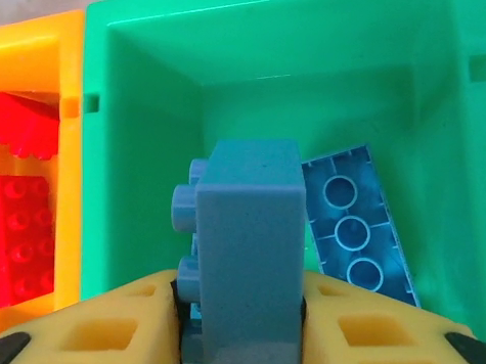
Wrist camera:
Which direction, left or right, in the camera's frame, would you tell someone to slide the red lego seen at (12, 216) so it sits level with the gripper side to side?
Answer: Right
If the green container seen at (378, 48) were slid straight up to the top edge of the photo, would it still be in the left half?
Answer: No
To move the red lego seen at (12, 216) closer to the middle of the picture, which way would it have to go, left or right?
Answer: Right
